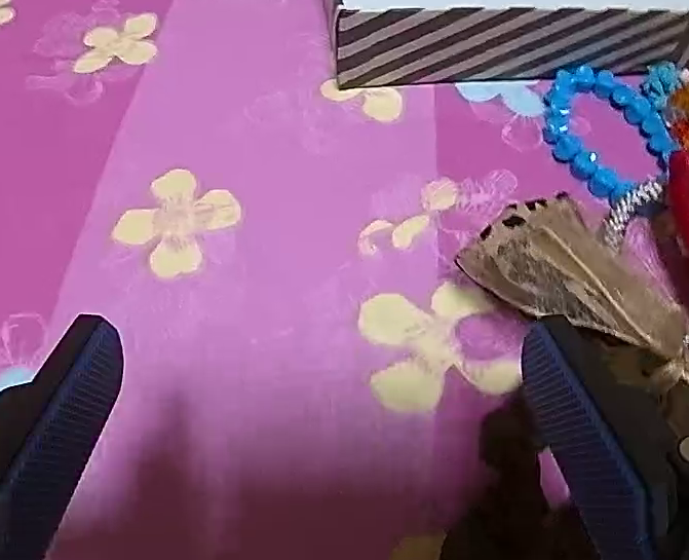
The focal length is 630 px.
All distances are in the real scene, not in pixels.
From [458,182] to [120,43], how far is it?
0.150 meters

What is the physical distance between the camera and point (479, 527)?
14.1 centimetres

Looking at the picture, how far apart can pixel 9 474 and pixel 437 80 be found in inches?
8.00

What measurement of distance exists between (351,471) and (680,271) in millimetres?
125

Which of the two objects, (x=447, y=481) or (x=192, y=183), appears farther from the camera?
(x=192, y=183)

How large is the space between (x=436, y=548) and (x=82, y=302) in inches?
4.84

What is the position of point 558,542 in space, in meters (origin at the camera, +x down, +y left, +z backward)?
(0.066, -0.051, -0.140)

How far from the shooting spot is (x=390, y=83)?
0.746 ft

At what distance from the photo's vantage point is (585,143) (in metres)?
0.221

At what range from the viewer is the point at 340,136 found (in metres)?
0.217

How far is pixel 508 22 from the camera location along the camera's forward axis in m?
0.205

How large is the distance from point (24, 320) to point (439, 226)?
0.440ft

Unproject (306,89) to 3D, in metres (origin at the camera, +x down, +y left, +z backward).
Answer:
(-0.071, 0.014, -0.228)

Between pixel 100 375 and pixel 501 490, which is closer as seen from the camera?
pixel 100 375

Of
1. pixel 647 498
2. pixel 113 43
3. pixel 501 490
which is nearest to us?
pixel 647 498

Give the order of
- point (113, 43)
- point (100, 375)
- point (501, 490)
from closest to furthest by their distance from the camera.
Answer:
point (100, 375)
point (501, 490)
point (113, 43)

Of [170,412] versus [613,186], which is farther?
[613,186]

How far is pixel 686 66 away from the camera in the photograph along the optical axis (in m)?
0.236

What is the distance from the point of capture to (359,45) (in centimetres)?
20.9

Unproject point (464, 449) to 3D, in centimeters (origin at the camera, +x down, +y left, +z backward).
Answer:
(4.7, -3.2, -16.5)

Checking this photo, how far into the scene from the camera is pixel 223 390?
0.171 meters

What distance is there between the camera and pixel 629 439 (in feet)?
0.260

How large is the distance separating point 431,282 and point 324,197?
0.147 feet
